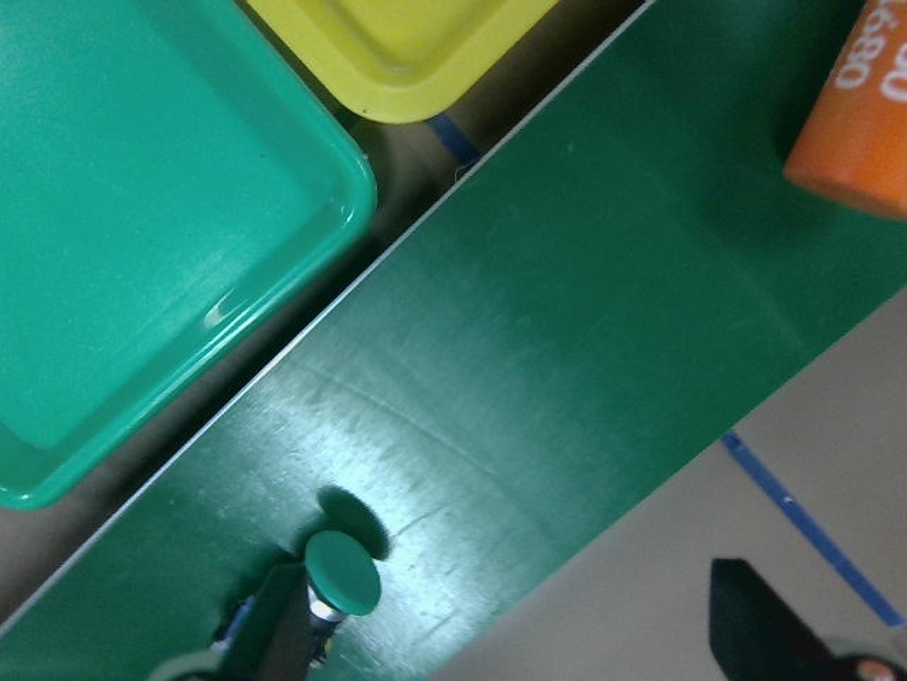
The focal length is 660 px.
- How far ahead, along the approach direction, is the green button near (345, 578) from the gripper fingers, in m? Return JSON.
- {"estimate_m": 0.110}
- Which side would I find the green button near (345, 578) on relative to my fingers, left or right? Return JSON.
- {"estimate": "left"}
